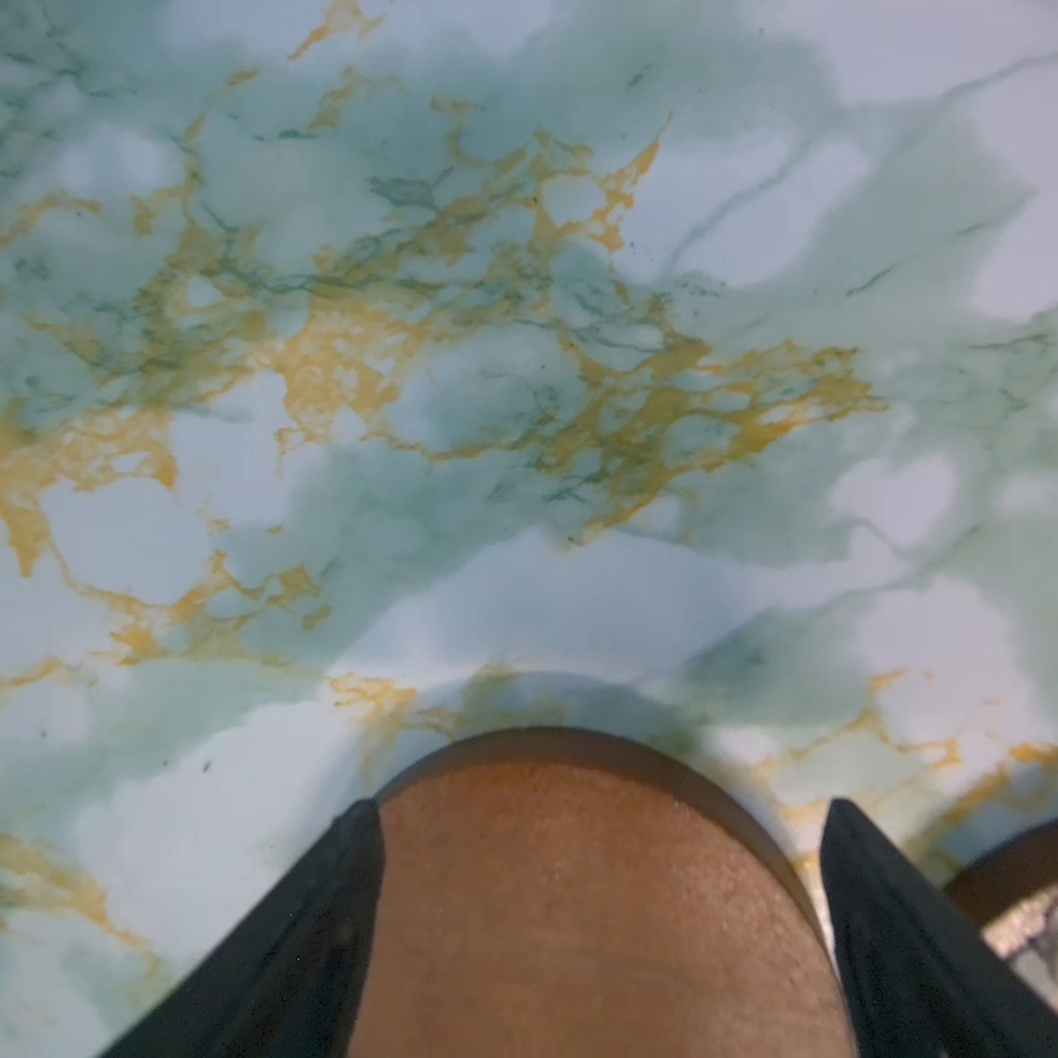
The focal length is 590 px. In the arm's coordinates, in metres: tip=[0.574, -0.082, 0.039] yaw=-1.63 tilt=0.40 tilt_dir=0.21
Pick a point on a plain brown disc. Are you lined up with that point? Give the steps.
Plain brown disc: pixel (585, 915)
Where the gripper would land: (598, 788)
Error right in the picture ≈ -0.003 m
Error up in the picture ≈ -0.023 m
Picture right, in the arm's axes = (cos(yaw), sin(yaw)) = (cos(-1.63), sin(-1.63)) = (-0.059, -0.998)
Picture up, in the arm's axes = (-sin(yaw), cos(yaw)) = (0.998, -0.059)
Move = error right · picture right + error up · picture up = -0.003 · (-0.059, -0.998) + (-0.023) · (0.998, -0.059) = (-0.023, 0.004) m
New position = tip + move = (0.574, -0.082) + (-0.023, 0.004) = (0.551, -0.078) m
Length of the move = √((-0.023)² + 0.004²) = 0.023 m
Lined up (within 0.02 m)? 0.023 ≥ 0.02, so no
